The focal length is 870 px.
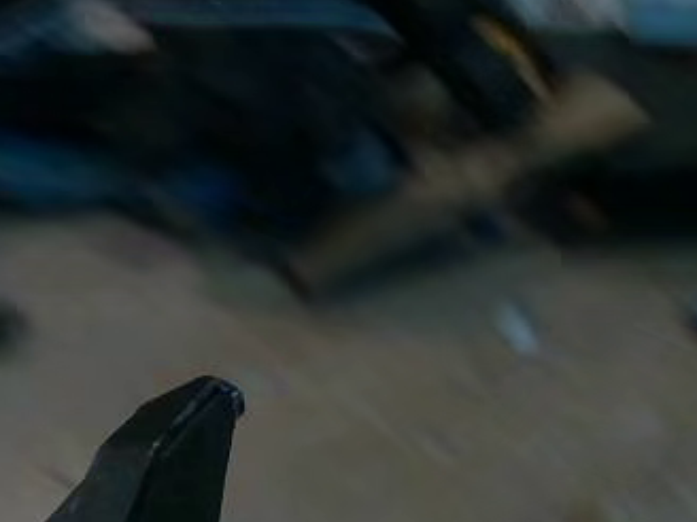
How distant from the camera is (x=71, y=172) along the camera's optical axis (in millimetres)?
364

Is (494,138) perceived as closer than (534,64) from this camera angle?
Yes

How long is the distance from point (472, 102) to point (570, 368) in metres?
0.113

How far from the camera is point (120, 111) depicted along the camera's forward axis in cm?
31.9

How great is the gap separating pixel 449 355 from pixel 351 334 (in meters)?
0.035

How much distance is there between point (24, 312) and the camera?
30.9cm

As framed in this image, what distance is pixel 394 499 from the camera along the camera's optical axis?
0.743ft

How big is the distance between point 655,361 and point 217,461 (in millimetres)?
199

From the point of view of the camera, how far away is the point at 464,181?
30.9 centimetres

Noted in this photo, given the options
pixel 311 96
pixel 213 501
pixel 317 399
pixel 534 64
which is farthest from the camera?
pixel 534 64

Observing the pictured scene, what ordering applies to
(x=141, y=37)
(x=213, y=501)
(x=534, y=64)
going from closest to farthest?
(x=213, y=501), (x=141, y=37), (x=534, y=64)

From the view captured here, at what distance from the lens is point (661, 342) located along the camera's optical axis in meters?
0.272

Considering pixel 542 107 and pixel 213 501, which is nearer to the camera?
pixel 213 501

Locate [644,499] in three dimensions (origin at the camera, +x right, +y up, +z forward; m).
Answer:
(0.080, -0.064, 0.220)

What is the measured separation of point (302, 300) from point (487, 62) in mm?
112

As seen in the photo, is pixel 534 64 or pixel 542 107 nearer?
pixel 542 107

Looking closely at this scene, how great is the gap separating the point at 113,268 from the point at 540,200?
0.172 m

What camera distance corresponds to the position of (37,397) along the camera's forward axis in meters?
0.271

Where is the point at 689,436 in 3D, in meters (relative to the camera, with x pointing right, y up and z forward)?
(0.099, -0.051, 0.237)

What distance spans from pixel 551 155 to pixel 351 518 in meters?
0.151

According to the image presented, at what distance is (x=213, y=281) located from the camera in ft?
1.040

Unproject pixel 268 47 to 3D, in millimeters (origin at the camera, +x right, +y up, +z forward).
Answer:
(-26, 71, 287)

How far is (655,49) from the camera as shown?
1.188ft
